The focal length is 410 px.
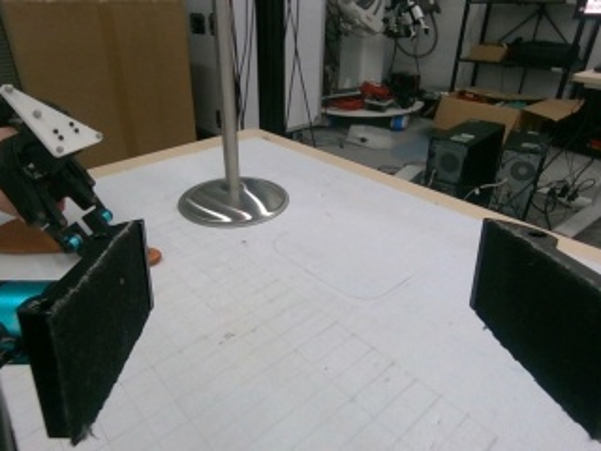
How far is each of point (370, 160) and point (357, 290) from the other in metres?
2.22

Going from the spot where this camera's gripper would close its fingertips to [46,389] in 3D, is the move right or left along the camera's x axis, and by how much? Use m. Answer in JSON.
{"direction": "left", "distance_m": 0.039}

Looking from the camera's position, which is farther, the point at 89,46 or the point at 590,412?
the point at 89,46

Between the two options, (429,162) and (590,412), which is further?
(429,162)

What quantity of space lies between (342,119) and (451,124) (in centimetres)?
80.1

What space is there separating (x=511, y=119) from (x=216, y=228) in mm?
2402

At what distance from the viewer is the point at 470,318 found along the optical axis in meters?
0.36

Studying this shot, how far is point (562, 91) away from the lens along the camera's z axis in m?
2.73

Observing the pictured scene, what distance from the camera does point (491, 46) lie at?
9.879 ft

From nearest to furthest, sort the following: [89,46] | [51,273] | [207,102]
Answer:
[51,273] < [89,46] < [207,102]

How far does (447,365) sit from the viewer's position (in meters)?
0.32

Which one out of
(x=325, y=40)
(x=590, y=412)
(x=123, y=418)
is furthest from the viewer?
(x=325, y=40)

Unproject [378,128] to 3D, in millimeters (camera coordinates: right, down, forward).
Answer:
(556, -700, 3002)

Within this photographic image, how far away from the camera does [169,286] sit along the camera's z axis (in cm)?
38.6

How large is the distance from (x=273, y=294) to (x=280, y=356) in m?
0.07

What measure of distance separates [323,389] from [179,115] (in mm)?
1967

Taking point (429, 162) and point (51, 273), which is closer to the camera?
point (51, 273)

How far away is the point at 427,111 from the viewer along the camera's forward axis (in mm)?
3314

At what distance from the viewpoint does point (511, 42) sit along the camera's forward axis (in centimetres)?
305.8

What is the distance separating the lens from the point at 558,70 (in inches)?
112.38

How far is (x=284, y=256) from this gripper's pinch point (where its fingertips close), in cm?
32.5

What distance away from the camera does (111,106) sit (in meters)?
1.79

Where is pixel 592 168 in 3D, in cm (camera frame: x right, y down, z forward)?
(161.3, -31.8, 238.3)

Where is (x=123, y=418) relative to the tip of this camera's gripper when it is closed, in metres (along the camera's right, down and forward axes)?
(-0.119, 0.123, 0.152)

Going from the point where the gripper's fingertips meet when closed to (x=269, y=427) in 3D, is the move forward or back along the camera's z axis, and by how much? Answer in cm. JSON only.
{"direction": "forward", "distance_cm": 15.2}

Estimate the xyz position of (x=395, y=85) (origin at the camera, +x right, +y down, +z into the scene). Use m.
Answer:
(0.744, -1.110, 3.297)

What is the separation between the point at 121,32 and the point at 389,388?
1.89 m
